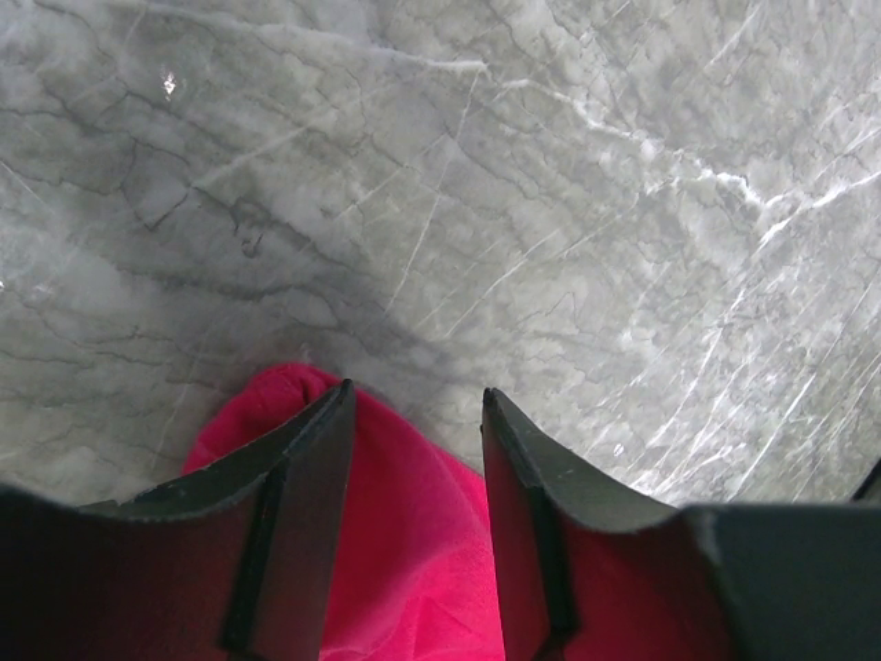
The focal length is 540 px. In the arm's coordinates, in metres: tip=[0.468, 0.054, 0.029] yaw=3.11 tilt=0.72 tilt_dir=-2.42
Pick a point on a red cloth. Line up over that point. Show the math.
Red cloth: pixel (408, 572)
Where the gripper would land: (392, 376)
Gap right in the image ≈ -0.005 m (measured in the arm's xy plane; from this camera angle, the point appears right of the landing spot)
Gap up in the image ≈ -0.063 m
Image right, in the arm's axes = (cos(yaw), sin(yaw)) = (cos(3.11), sin(3.11)) = (-1.000, 0.032)
Image up, in the arm's axes = (-sin(yaw), cos(yaw)) = (-0.032, -1.000)
Move = gap right × image right + gap up × image up = -0.005 × (-1.000, 0.032) + (-0.063) × (-0.032, -1.000) = (0.007, 0.063) m
New position = tip + move = (0.468, 0.054) + (0.007, 0.063) = (0.475, 0.117) m
Distance to move = √(0.007² + 0.063²) = 0.063 m
Lined up before moving (within 0.02 m)? 0.063 ≥ 0.02, so no
